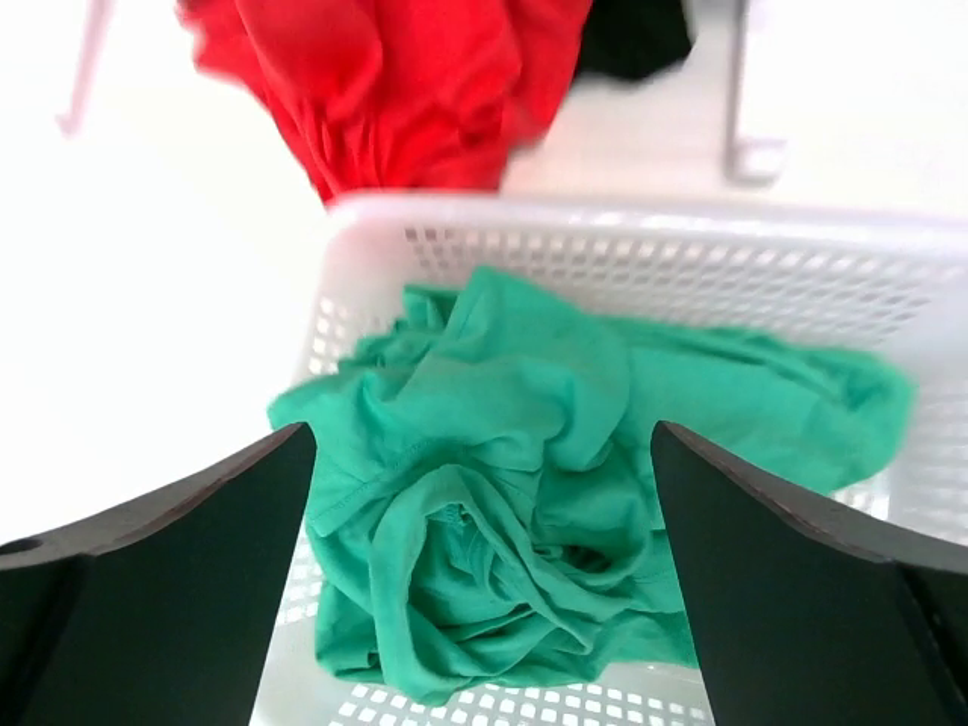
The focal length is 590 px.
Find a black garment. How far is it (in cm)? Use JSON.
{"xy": [632, 38], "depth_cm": 36.8}
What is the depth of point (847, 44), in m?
0.359
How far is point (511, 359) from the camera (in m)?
0.262
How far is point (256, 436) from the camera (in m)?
0.395
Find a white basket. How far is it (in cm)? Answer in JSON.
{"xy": [868, 283], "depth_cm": 26.4}
